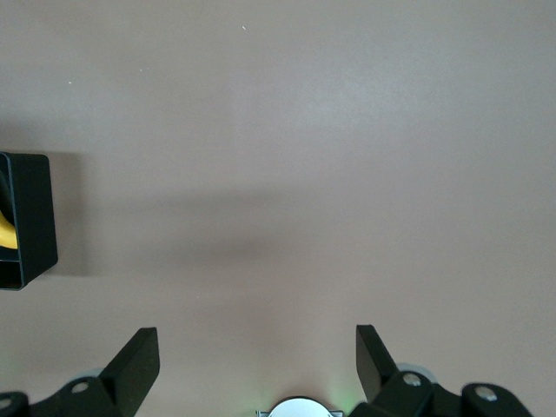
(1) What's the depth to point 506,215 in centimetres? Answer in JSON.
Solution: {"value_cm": 62.0}
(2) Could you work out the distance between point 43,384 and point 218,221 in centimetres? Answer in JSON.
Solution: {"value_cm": 57.7}
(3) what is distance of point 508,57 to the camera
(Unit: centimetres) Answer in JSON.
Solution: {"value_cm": 56.2}
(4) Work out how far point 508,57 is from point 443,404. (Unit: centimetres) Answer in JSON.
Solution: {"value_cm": 65.3}
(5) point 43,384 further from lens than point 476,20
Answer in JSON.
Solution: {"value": true}
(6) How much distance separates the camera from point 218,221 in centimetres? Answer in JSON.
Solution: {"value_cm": 65.4}
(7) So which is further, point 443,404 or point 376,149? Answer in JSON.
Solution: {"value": "point 376,149"}
